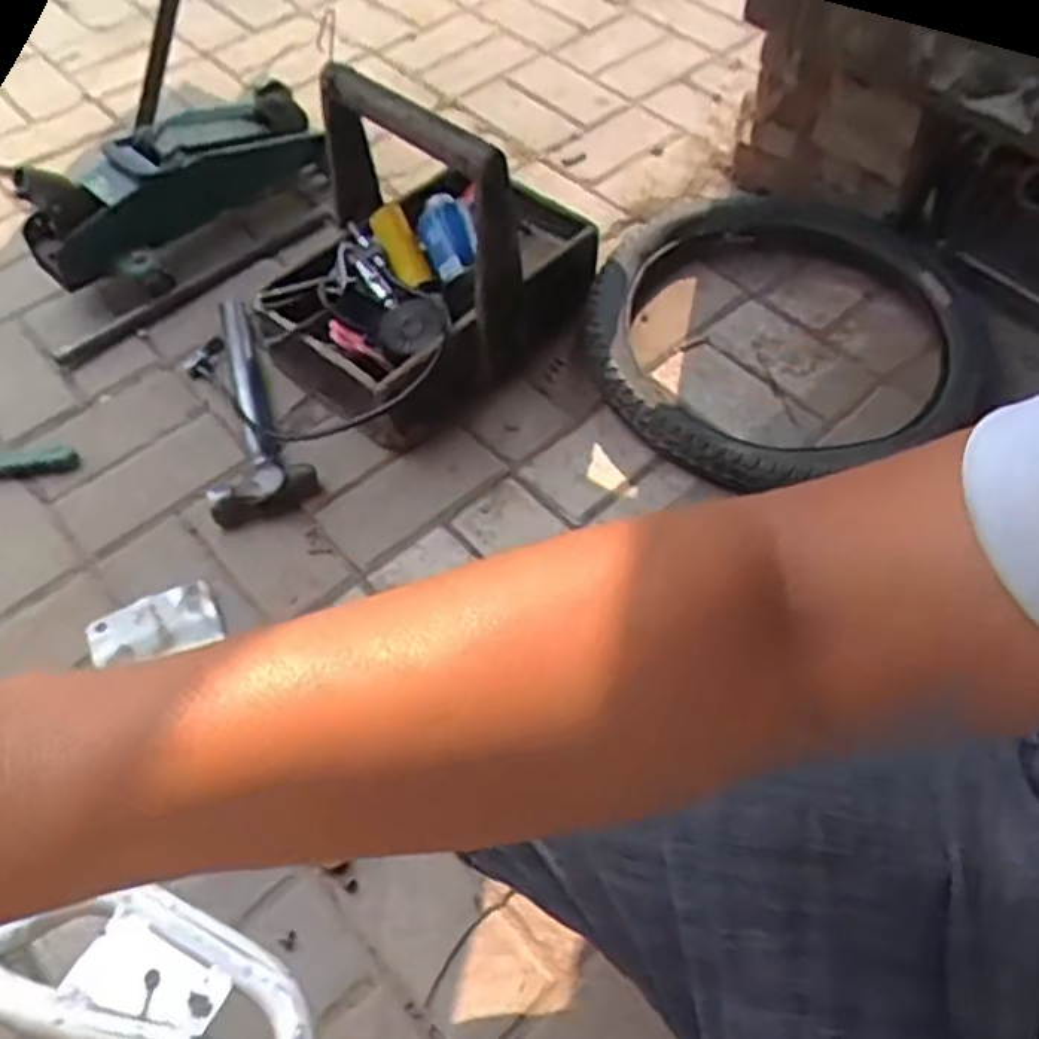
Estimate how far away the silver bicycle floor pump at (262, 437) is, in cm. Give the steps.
Endpoints: (220, 306), (302, 501)
Real size ≈ 23.7 cm
Size in pixels = √((302 − 220)² + (501 − 306)²) = 212 px
Focal length ≈ 870 px
Distance from the camera = focal length × real size / size in pixels = 870 × 23.7 / 212 = 97.3 cm
